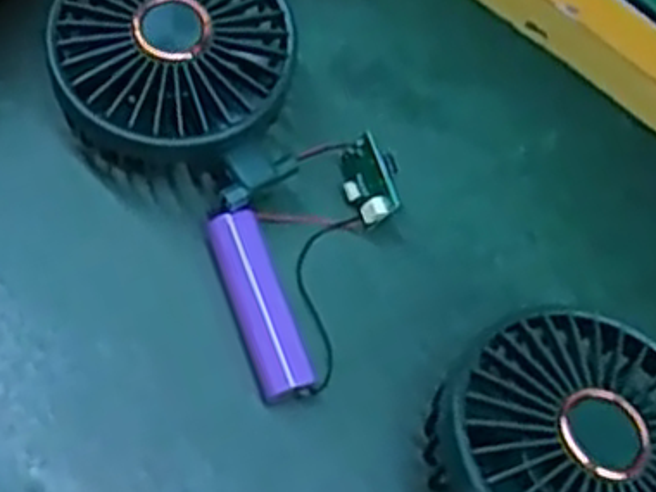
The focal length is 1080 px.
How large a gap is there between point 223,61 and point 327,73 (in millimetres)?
60

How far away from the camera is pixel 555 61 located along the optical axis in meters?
0.44

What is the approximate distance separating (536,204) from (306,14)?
0.12 meters

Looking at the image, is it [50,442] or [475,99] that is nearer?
[50,442]

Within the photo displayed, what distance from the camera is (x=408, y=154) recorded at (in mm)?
416

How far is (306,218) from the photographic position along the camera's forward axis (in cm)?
39.8

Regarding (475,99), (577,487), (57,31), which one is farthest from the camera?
(475,99)

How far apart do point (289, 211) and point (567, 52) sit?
0.445 ft

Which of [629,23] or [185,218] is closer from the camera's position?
[185,218]

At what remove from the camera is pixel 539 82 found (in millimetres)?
439

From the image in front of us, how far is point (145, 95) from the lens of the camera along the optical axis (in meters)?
0.37

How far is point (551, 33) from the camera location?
17.54 inches

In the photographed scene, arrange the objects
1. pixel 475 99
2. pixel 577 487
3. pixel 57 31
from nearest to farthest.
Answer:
pixel 577 487
pixel 57 31
pixel 475 99

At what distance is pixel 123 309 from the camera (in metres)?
0.38

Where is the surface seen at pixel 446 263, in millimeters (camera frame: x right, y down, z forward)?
(42, 6, 402)

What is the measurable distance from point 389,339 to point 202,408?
0.07 m

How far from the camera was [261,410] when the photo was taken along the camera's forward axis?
37.2cm

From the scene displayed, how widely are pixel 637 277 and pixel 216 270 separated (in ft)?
0.51

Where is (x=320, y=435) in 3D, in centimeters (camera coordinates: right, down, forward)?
(-0.3, 6.4, 37.1)

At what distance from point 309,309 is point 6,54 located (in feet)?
0.51

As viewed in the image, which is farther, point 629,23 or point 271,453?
point 629,23

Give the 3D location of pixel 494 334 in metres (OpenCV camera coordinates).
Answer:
(0.050, 0.027, 0.346)

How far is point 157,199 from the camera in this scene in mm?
395
